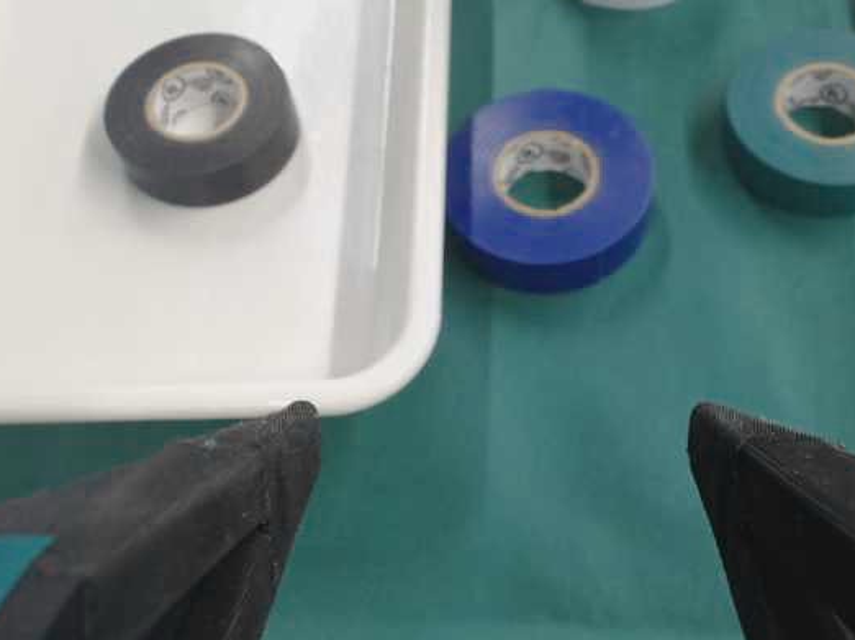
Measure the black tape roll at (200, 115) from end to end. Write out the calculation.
Actual size ≈ 6.4 cm
Edge pixels: (124, 159), (285, 79)
Apparent size = sqrt((285 - 124)^2 + (159 - 79)^2) = 180 px
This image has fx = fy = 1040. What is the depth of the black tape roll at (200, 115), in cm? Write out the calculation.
Distance from the camera = focal length * actual size / apparent size = 1040 * 6.4 / 180 = 37.0 cm
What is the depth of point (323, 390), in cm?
29.7
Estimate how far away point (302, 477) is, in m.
0.158
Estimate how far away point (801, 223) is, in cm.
36.5
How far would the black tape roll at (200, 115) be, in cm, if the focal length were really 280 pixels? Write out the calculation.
Distance from the camera = focal length * actual size / apparent size = 280 * 6.4 / 180 = 10.0 cm
